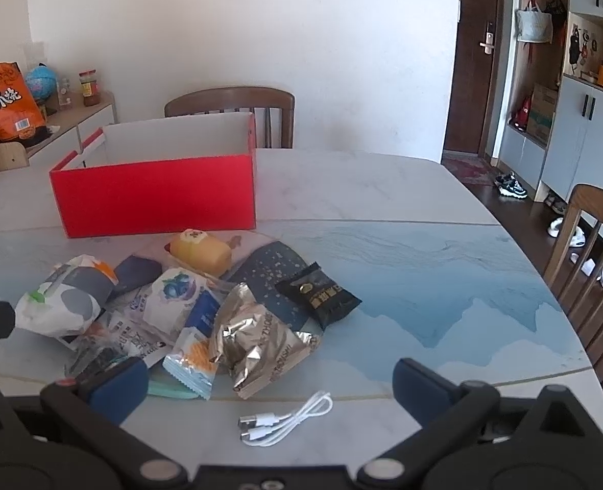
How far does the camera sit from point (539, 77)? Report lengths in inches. Roughly 91 in.
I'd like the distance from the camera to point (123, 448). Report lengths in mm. Somewhere near 56 mm.
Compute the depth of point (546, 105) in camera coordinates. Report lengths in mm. About 2154 mm.
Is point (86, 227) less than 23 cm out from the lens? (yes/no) no
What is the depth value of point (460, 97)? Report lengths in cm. Roughly 276 cm.
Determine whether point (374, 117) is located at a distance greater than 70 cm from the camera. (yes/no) yes
